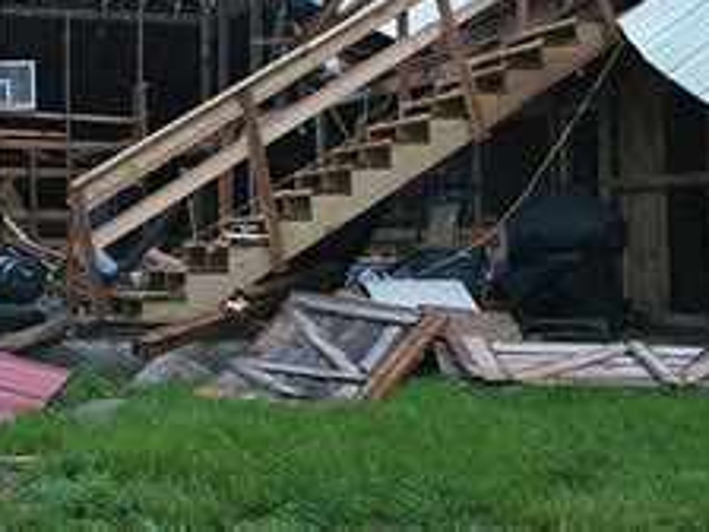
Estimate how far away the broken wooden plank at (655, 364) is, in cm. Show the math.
Edges: (629, 342), (676, 386)
Physical span ≈ 41.5 cm
Span in pixels = sqrt((676 - 629)^2 + (386 - 342)^2) = 64 px
Focal length ≈ 1320 px
Distance = focal length * physical span / span in pixels = 1320 * 41.5 / 64 = 855.9 cm
